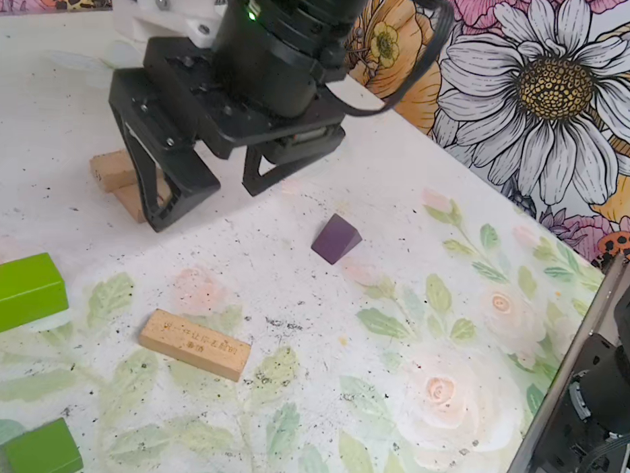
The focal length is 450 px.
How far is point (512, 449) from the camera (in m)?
0.391
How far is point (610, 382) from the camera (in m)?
0.405
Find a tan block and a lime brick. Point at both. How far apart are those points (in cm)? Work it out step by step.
Tan block: at (193, 344), depth ≈ 33.2 cm
Lime brick: at (13, 293), depth ≈ 29.3 cm
Difference across the image ≈ 10.6 cm
Depth difference = 33.2 - 29.3 = 3.9 cm
Distance = √(difference across the image² + depth difference²) = √(10.6² + 3.9²) = 11.3 cm
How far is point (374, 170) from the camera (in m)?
0.585
